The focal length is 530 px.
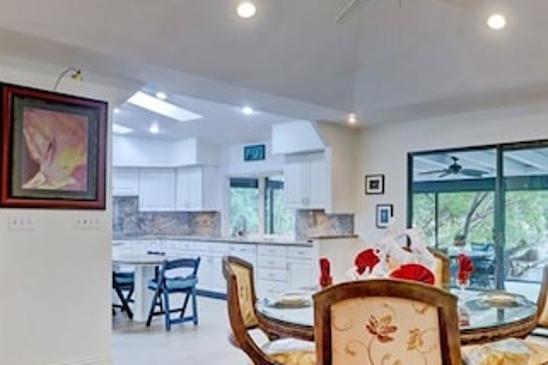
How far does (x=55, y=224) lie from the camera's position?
4.25 meters

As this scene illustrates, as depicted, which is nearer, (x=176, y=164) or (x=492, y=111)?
(x=492, y=111)

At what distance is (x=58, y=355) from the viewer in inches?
164

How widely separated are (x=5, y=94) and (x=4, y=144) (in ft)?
1.12

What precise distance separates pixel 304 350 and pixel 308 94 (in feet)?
9.67

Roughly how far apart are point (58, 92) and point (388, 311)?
3.39 metres

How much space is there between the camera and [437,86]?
4.69 meters

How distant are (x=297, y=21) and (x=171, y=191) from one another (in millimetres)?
5576

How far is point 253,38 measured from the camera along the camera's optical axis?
4127mm

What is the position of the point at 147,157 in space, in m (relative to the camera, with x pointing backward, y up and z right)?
(-9.03, 0.37, -1.96)

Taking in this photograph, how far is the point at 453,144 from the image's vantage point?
5682mm

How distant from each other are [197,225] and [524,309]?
732 centimetres

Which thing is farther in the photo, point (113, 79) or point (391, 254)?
point (113, 79)

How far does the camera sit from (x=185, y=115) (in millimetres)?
7674

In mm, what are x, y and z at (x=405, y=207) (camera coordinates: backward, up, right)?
(-6137, -299, 1589)

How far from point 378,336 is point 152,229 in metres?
7.90

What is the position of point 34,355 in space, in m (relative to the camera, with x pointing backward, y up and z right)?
(-4.07, -1.27, -1.69)

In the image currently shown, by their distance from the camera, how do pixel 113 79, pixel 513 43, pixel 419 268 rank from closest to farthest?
pixel 419 268 < pixel 513 43 < pixel 113 79

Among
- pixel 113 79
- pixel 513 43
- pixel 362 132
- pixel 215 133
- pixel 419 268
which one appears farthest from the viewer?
pixel 215 133

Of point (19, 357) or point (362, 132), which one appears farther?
point (362, 132)

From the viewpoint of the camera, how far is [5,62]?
408cm

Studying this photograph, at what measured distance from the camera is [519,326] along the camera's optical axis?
222cm

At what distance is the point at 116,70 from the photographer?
433 centimetres
